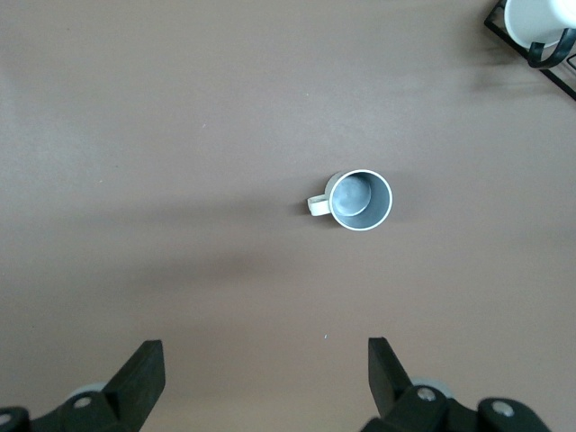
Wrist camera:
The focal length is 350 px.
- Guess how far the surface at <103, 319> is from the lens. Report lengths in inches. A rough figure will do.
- About 23 inches
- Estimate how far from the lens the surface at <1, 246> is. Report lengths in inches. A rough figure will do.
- About 22 inches
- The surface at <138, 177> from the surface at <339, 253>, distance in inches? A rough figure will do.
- About 14 inches
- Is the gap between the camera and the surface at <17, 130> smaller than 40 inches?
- Yes
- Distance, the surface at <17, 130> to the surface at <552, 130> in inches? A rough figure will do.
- About 33 inches
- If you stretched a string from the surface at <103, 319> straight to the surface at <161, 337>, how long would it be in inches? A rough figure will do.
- About 4 inches
